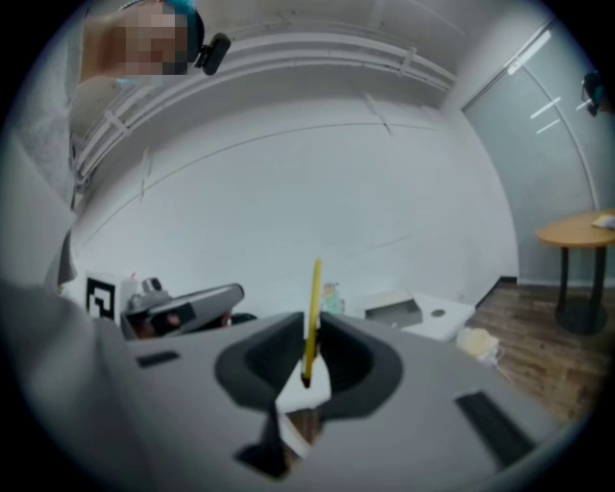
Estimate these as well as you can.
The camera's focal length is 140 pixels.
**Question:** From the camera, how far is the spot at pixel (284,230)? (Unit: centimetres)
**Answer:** 93.0 cm

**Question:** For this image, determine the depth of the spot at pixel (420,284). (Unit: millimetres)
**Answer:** 933 mm

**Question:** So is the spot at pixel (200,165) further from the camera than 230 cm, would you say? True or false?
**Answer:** false

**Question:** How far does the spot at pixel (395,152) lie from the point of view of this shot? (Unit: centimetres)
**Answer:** 101.9 cm

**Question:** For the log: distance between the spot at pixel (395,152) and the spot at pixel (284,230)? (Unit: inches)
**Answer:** 45.0 in

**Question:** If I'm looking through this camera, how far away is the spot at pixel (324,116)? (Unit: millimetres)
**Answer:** 1039 mm

